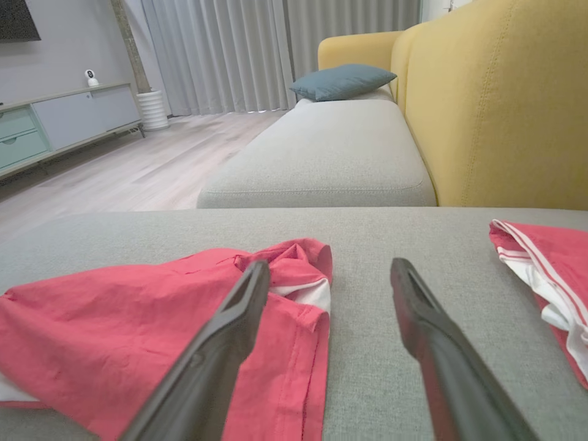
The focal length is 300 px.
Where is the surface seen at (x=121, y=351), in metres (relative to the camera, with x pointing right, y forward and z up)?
(-0.123, 0.220, -0.094)

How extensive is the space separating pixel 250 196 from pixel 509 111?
515mm

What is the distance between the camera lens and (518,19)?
41.9 cm

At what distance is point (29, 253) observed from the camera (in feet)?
1.583

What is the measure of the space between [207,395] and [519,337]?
0.261 metres

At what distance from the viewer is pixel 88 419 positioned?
0.208 meters

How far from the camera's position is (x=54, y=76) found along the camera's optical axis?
2.637 m

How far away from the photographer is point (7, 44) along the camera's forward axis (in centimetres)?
230.1

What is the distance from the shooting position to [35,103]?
7.106 feet

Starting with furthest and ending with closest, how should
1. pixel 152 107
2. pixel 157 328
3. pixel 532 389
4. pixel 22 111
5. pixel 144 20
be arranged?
1. pixel 144 20
2. pixel 152 107
3. pixel 22 111
4. pixel 157 328
5. pixel 532 389

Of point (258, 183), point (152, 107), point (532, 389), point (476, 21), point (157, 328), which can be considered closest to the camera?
point (532, 389)

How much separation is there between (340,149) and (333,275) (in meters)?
0.529

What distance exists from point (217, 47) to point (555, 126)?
3933 mm

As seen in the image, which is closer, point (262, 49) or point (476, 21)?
point (476, 21)

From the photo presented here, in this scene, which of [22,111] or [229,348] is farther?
[22,111]

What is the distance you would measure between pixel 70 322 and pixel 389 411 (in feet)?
0.860

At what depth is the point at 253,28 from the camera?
349.8cm

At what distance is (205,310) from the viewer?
0.800ft

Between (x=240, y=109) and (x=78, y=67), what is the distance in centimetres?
164.5

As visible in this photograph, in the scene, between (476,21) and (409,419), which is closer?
(409,419)

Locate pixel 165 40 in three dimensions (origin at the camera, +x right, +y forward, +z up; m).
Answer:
(-1.486, 3.785, 2.082)

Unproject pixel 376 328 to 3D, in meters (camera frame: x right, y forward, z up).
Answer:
(0.071, 0.248, -0.093)

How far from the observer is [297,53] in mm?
3525
